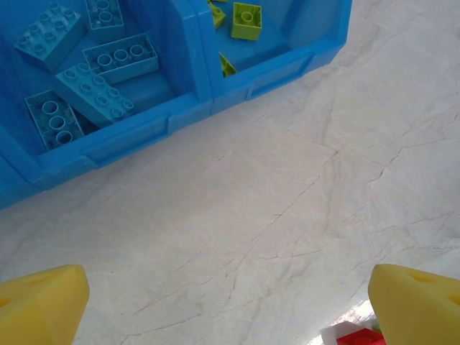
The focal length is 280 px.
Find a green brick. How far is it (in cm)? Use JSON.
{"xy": [246, 25], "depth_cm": 30.3}
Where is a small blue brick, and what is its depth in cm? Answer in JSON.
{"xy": [52, 36], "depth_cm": 26.8}
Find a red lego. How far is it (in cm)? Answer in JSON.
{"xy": [363, 334], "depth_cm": 24.4}
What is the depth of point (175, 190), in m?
0.266
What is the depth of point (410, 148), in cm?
32.0
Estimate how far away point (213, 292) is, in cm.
24.4
